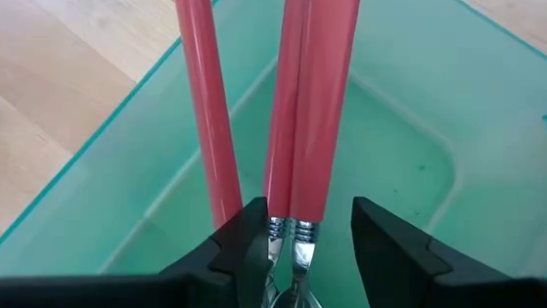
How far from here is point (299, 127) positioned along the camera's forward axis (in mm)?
94

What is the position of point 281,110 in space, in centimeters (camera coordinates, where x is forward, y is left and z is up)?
(9.7, -0.2, 1.3)

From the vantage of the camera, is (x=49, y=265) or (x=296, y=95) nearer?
(x=296, y=95)

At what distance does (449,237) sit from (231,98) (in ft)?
0.413

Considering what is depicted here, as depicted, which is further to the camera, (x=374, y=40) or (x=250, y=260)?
(x=374, y=40)

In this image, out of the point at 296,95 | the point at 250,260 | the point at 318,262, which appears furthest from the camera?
the point at 318,262

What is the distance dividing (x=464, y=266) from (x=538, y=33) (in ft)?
0.561

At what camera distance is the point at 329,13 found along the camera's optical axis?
8.8 cm

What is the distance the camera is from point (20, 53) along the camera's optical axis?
17.0cm

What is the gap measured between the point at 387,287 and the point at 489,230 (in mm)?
100

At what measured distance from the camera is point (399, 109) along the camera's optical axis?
0.160 metres

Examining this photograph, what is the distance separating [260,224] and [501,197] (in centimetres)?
13.3

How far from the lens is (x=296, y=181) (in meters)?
0.097

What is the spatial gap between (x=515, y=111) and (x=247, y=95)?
0.137m

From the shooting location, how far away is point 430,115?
0.521ft

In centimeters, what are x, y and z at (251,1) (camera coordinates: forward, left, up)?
(17.2, 1.1, 8.2)

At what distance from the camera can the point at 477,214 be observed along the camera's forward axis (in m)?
0.149

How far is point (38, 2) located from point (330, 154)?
0.183 m

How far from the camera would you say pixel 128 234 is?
0.151 m

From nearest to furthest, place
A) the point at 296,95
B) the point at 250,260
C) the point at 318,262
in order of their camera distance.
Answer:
the point at 250,260 < the point at 296,95 < the point at 318,262

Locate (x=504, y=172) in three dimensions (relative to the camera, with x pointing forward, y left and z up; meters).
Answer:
(0.152, -0.114, -0.009)

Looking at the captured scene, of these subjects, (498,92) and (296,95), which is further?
(498,92)

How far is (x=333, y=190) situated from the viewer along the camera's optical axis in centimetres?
15.3
